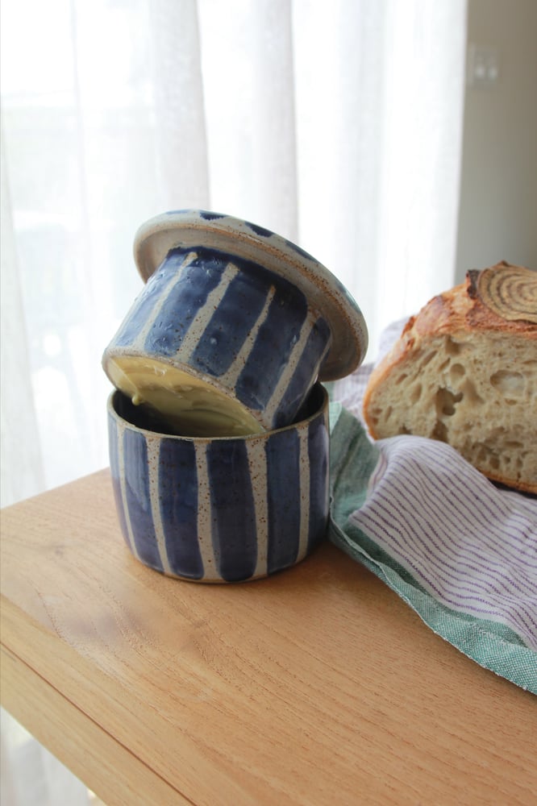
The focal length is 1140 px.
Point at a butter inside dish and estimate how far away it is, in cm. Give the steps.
Pixel: (181, 399)
Opposite edges: (108, 365), (261, 433)
Size in pixels = √((261 − 108)² + (433 − 365)²) = 167 px
True size ≈ 7.5 cm
Depth = focal length × true size ÷ size in pixels = 1140 × 7.5 ÷ 167 = 51.2 cm
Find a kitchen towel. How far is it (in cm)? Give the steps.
Pixel: (438, 537)
Opposite edges: (331, 387), (534, 691)
Size in pixels = √((534 − 331)² + (691 − 387)²) = 366 px
True size ≈ 18.1 cm
Depth = focal length × true size ÷ size in pixels = 1140 × 18.1 ÷ 366 = 56.4 cm
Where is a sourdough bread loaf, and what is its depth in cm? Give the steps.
Pixel: (468, 375)
Opposite edges: (457, 449), (484, 270)
Size in pixels = √((484 − 457)² + (449 − 270)²) = 181 px
True size ≈ 10.4 cm
Depth = focal length × true size ÷ size in pixels = 1140 × 10.4 ÷ 181 = 65.5 cm
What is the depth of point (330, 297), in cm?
51.2
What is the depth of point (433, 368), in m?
0.660
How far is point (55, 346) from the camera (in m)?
0.817
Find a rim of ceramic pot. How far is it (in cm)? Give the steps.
Pixel: (271, 259)
Opposite edges: (160, 214), (366, 330)
Size in pixels = √((366 − 160)² + (330 − 214)²) = 236 px
True size ≈ 10.6 cm
Depth = focal length × true size ÷ size in pixels = 1140 × 10.6 ÷ 236 = 51.2 cm
